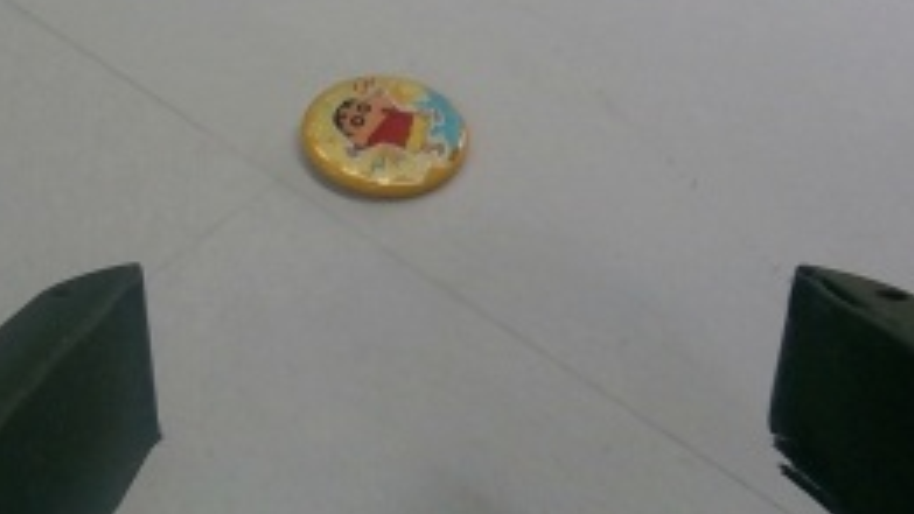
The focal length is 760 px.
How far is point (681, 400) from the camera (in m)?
0.16
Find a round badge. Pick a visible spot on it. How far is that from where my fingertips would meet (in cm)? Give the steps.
Where the fingertips would meet: at (454, 305), depth ≈ 11.2 cm
Round badge: at (383, 127), depth ≈ 20.1 cm
Forward = object depth − fingertip depth = 20.1 − 11.2 = 8.9 cm
Right of the fingertips ≈ -1.2 cm
Down from the fingertips ≈ -4.2 cm
Total distance = √(forward² + right² + down²) = √(8.9² + (-1.2)² + (-4.2)²) = 9.9 cm
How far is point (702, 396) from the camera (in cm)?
16.4
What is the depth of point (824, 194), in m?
0.20
